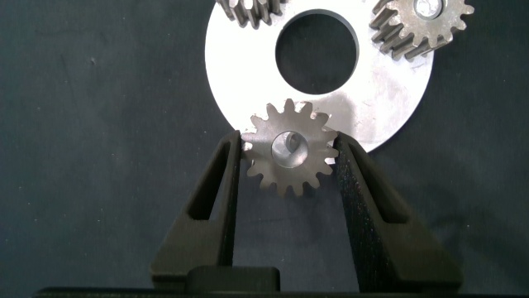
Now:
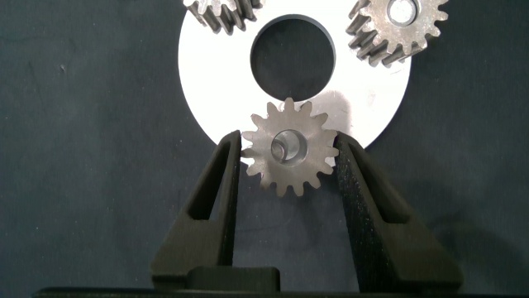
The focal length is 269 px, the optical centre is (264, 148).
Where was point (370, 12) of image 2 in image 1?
[397, 6]
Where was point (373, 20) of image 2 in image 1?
[399, 13]
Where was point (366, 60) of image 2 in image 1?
[389, 55]
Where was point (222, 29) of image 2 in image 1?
[249, 23]
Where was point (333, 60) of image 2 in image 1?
[356, 54]
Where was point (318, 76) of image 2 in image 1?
[341, 70]
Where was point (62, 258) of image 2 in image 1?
[87, 245]
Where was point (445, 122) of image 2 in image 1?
[466, 116]
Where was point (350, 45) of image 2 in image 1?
[374, 40]
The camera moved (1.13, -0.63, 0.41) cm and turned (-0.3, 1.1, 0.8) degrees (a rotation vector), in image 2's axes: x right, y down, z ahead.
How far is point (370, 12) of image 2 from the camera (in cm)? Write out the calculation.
Match in image 1: (397, 6)
Lens distortion: small
Without the rotation = (397, 6) rotated by (0.3, -1.1, -0.8) degrees = (389, 4)
Shift in x = 389 - 370 = 19 px
Pixels from centre = 389 - 264 = 125 px
Depth = (focal length * move right - pixels from centre * move ahead) / shift = (269 * 1.13 - 125 * 0.41) / 19 = (303.97 - 51.25) / 19 = 252.72 / 19 = 13.3 cm
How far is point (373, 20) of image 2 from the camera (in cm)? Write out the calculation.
Match in image 1: (399, 13)
Lens distortion: small
Without the rotation = (399, 13) rotated by (0.3, -1.1, -0.8) degrees = (391, 11)
Shift in x = 391 - 373 = 18 px
Pixels from centre = 391 - 264 = 127 px
Depth = (focal length * move right - pixels from centre * move ahead) / shift = (269 * 1.13 - 127 * 0.41) / 18 = (303.97 - 52.07) / 18 = 251.9 / 18 = 14.0 cm
